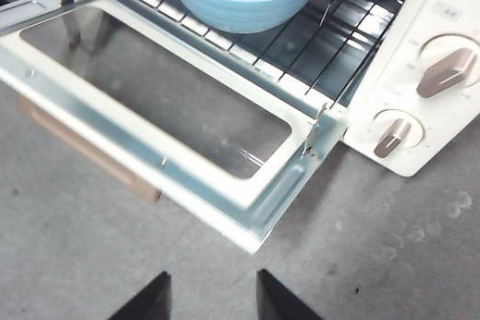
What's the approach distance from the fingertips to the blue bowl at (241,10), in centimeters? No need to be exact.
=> Something like 18 cm.
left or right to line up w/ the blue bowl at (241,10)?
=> The blue bowl at (241,10)? right.
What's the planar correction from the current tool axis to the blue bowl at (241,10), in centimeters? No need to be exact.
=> The gripper should go 2 cm right and 8 cm up.
